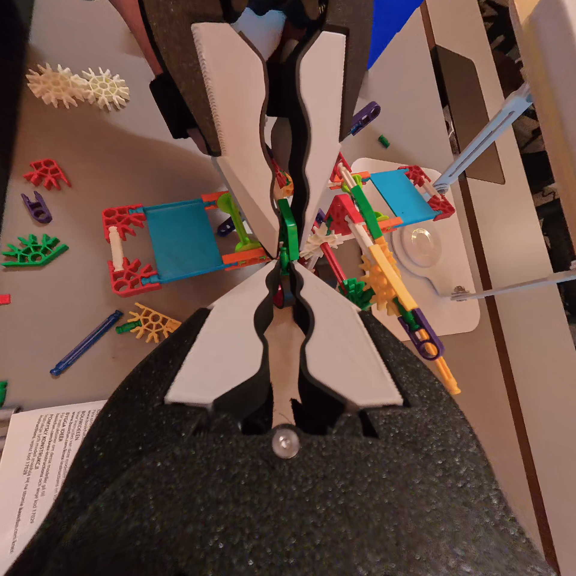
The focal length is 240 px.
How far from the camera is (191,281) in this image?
0.693ft

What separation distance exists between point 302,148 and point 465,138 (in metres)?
0.422

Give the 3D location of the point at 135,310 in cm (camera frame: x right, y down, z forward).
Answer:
(-12.2, 1.8, 19.3)

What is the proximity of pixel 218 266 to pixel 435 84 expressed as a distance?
0.487 metres

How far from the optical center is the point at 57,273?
0.594 feet

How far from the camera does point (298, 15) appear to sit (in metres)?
0.099

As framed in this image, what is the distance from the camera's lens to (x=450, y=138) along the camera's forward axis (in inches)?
15.01

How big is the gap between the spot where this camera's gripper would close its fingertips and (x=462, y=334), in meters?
0.273

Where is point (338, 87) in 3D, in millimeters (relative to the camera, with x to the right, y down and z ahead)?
(24, -94, 113)

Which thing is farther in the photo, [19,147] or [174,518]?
[19,147]

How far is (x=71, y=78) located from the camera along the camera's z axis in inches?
8.10

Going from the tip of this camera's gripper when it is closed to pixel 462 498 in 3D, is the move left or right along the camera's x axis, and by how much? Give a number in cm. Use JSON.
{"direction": "right", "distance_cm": 3.1}

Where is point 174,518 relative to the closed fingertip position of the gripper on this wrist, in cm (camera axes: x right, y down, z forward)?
(-2.0, 5.4, -11.1)

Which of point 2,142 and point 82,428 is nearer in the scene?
point 82,428

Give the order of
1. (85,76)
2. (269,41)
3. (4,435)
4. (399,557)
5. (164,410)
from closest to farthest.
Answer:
(399,557) < (164,410) < (269,41) < (4,435) < (85,76)

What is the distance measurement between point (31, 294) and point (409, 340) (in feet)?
1.109

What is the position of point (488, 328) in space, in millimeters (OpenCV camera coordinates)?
(265, 54, 319)

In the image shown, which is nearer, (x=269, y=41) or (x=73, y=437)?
(x=269, y=41)

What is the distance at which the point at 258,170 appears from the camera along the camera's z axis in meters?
0.115

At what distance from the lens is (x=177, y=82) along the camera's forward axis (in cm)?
8.8

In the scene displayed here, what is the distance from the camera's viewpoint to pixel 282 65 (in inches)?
4.61

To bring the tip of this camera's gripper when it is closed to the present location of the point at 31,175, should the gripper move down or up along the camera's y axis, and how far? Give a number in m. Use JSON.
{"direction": "up", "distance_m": 0.071}

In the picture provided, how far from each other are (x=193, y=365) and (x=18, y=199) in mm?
225

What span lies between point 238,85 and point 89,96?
0.206 m

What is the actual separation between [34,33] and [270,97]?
0.254 meters

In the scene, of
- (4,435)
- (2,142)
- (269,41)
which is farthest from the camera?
(2,142)

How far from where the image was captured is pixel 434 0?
445 millimetres
